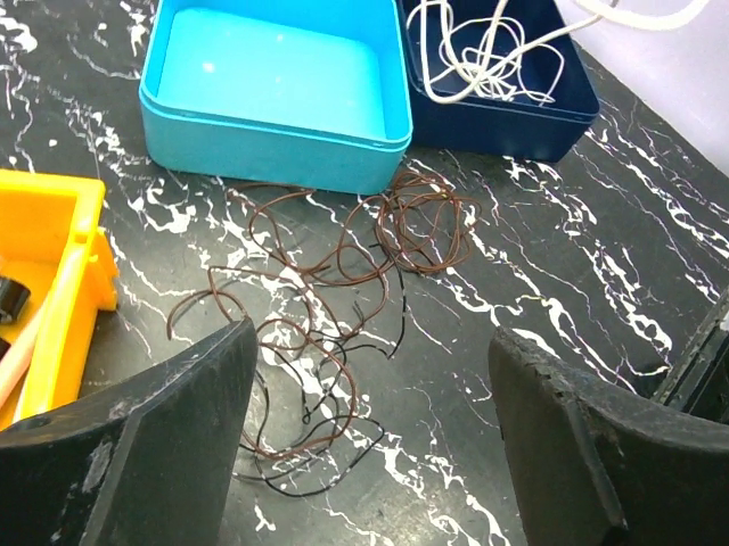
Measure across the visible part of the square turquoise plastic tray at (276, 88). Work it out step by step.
Actual span ≈ 18.9 cm
Edges: (139, 97), (408, 97)
Span in the image = 408 - 139 = 269 px
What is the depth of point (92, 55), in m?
0.38
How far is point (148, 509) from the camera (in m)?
0.08
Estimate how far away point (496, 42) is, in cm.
53.2
